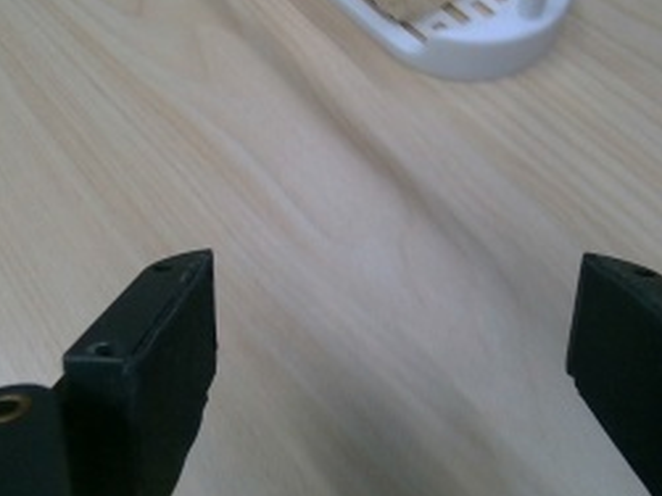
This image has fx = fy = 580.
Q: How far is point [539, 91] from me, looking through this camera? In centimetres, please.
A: 18.2 cm
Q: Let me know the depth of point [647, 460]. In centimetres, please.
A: 7.9 cm
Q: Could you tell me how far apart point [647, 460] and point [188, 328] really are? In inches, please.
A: 2.6 in
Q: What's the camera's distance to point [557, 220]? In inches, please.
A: 6.3 in
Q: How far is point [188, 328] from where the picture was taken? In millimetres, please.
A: 83 mm
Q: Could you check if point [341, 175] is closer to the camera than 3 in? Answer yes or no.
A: no
